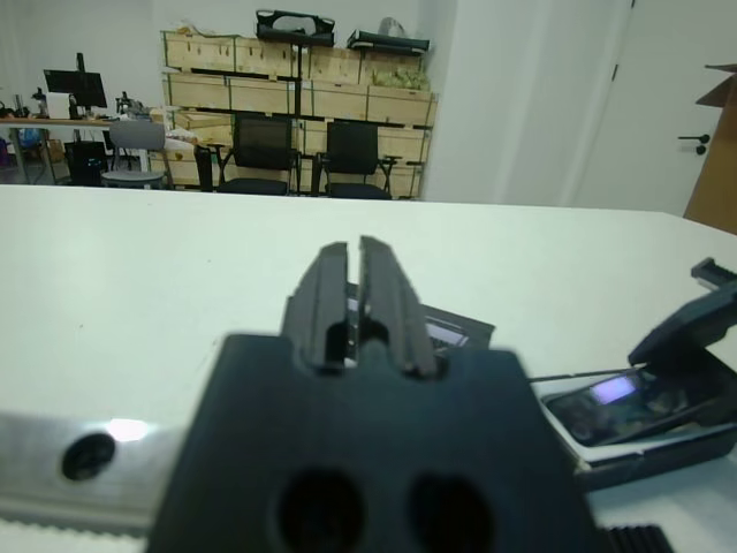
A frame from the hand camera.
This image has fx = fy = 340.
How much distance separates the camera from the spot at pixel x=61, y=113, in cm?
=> It's 260 centimeters away.
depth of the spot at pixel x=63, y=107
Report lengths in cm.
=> The camera is 259 centimeters from the spot at pixel x=63, y=107.
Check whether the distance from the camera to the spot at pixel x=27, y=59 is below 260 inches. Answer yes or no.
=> yes
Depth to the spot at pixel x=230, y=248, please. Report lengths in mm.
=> Depth: 374 millimeters.
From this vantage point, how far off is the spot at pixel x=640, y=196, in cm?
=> About 230 centimeters.
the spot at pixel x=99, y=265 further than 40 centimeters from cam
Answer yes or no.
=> no
